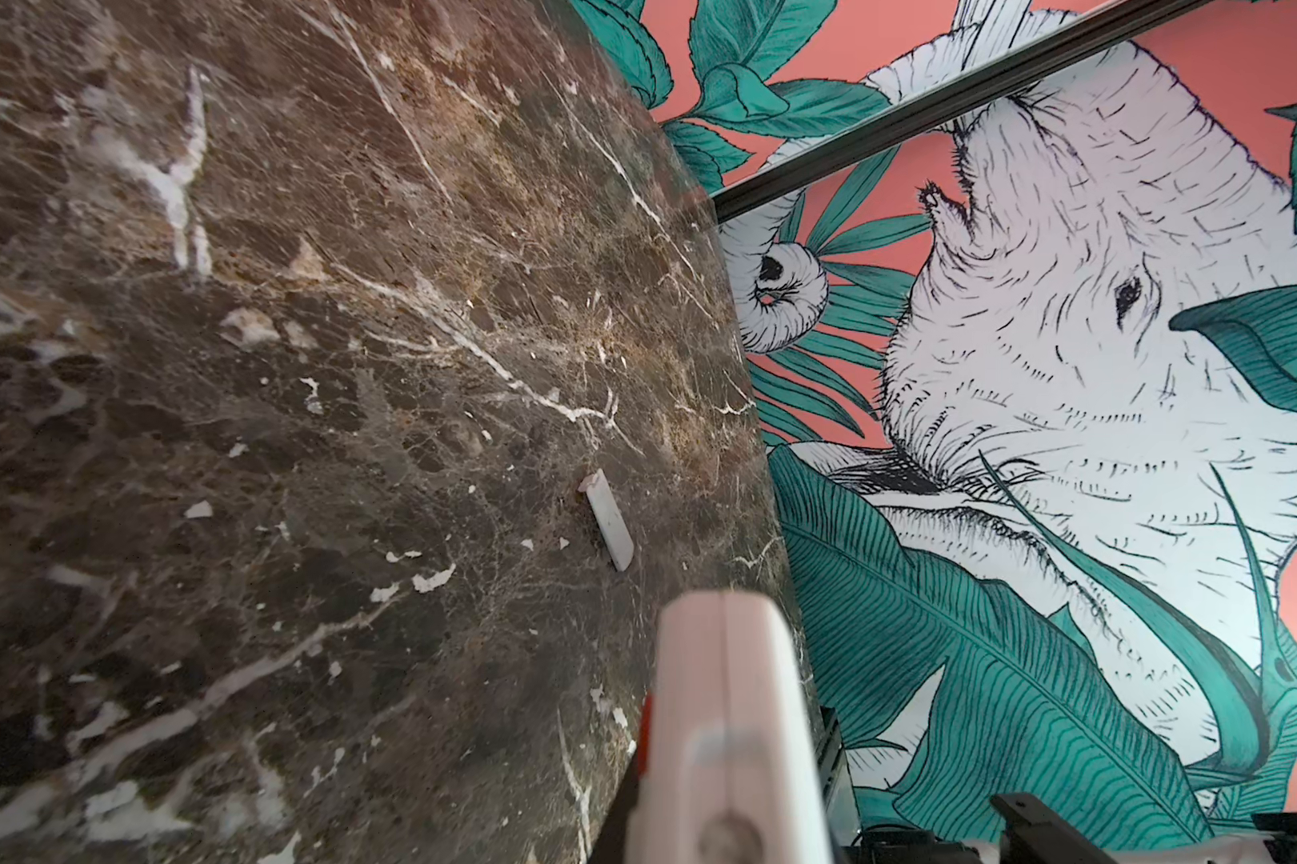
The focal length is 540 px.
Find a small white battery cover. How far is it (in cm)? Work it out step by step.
Position in the image: (610, 519)
Edge pixels: (588, 475), (630, 563)
Size in the image = √((630 − 588)² + (563 − 475)²) = 98 px
True size ≈ 6.2 cm
Depth = focal length × true size / size in the image = 540 × 6.2 / 98 = 34.2 cm
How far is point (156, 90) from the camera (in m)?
0.17
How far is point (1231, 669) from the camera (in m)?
0.60
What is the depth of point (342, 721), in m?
0.17
